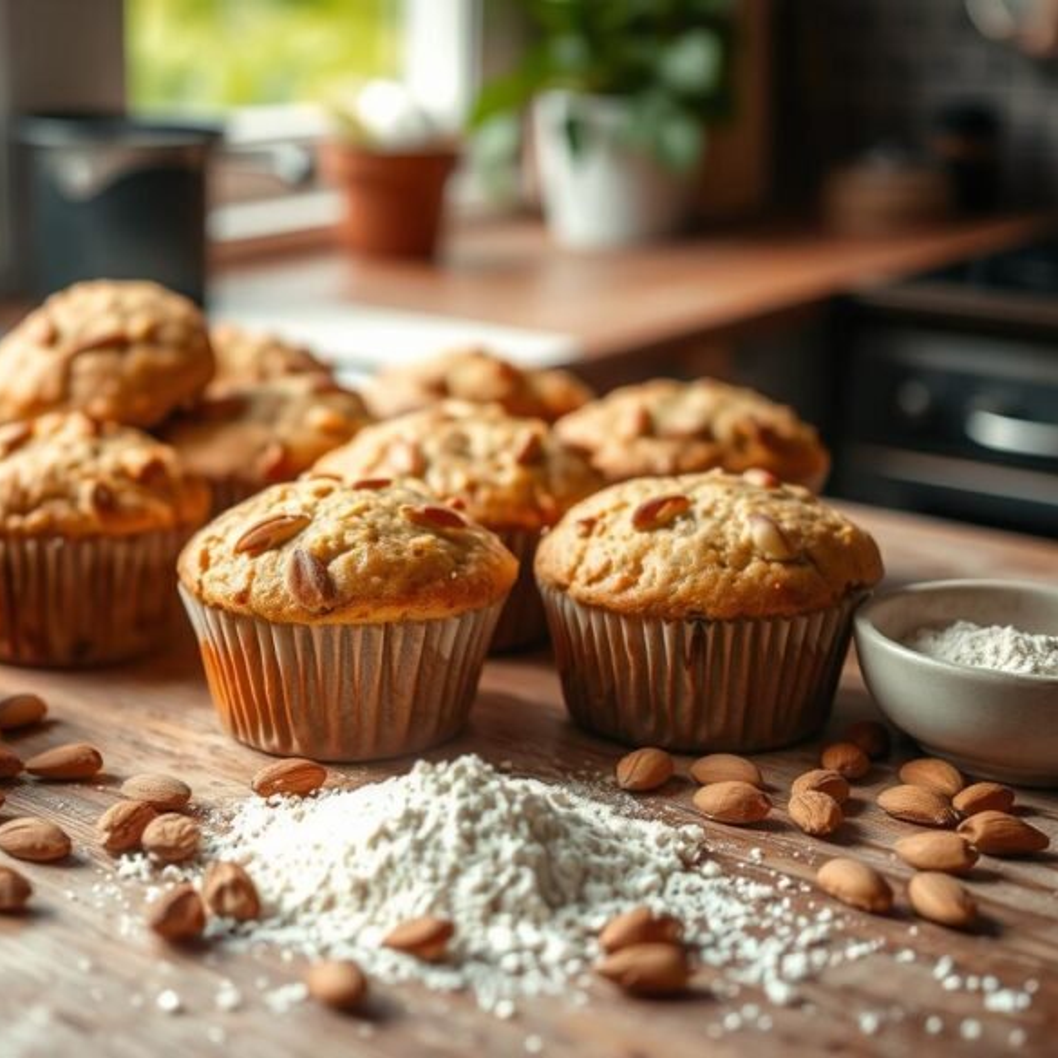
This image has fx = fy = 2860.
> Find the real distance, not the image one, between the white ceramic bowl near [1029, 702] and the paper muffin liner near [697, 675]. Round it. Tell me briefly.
Looks like 7 cm.
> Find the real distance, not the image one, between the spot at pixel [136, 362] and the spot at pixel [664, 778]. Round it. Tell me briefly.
Looks like 19 cm.
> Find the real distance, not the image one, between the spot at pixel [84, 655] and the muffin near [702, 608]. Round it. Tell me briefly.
Looks like 16 cm.
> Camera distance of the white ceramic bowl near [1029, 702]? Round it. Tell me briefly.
The white ceramic bowl near [1029, 702] sits about 61 cm away.
